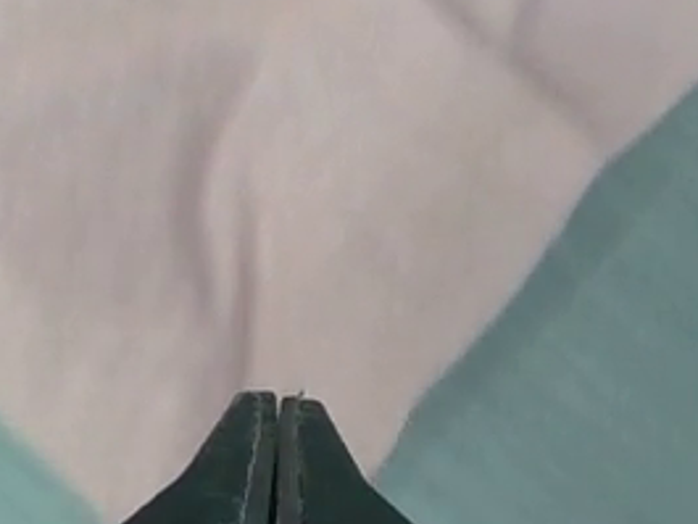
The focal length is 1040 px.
> Does the point at (306, 146) fall at a range of less than 20 in from the camera? Answer in JSON.
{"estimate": true}
> From this vantage point, how far off is the point at (72, 325)? Report lengths in inches. Answer in JSON.
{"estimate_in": 11.3}
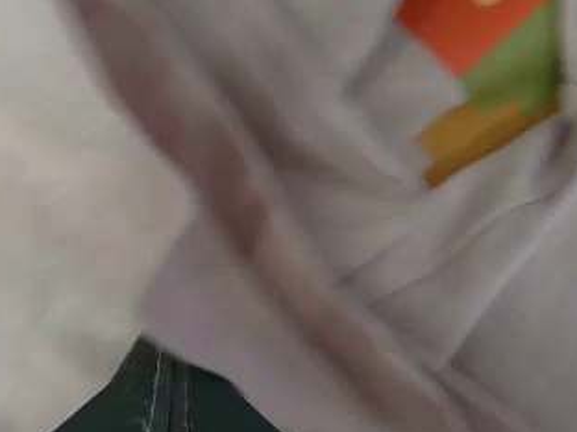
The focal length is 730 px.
> Does the point at (15, 108) fall at a range of less than 10 in from the camera? Answer in JSON.
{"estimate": true}
> From this vantage point, how far off is the point at (550, 276)? Report lengths in inches. Answer in JSON.
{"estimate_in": 6.4}
